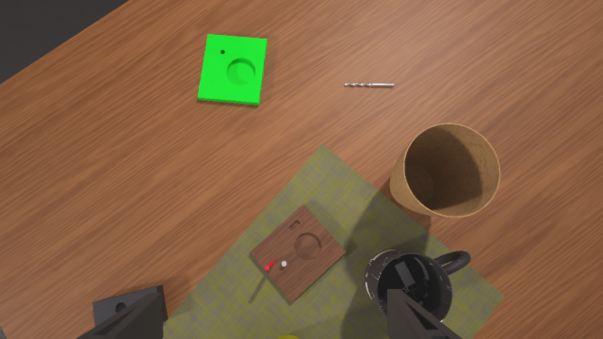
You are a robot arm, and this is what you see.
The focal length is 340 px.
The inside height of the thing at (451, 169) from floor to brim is 121 mm.
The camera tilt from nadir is 10°.
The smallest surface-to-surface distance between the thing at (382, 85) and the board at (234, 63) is 112 mm.
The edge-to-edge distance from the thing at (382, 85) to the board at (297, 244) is 168 mm.
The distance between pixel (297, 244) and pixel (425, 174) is 184 mm.
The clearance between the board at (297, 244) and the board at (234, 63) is 145 mm.
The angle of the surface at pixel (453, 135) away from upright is 4°.
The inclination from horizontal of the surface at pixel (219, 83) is 0°.
